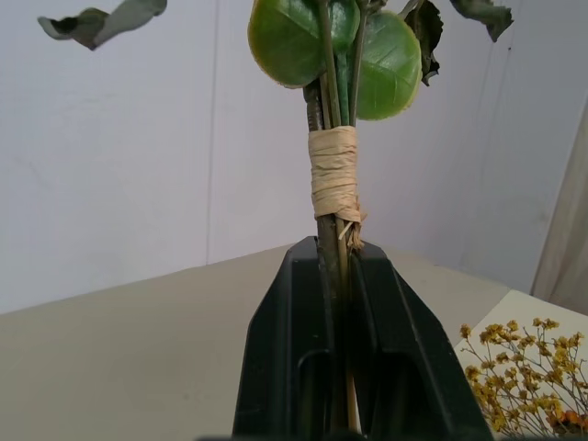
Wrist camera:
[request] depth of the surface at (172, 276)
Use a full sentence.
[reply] From where the picture was taken, the surface at (172, 276) is about 58.6 centimeters away.
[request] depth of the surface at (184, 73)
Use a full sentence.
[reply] From where the picture was taken, the surface at (184, 73) is about 51.7 centimeters away.
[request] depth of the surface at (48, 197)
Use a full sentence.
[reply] From where the picture was taken, the surface at (48, 197) is about 43.6 centimeters away.
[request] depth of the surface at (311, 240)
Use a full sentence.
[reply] From where the picture was taken, the surface at (311, 240) is about 9.1 centimeters away.
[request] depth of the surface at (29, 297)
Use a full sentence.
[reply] From where the picture was taken, the surface at (29, 297) is about 45.1 centimeters away.
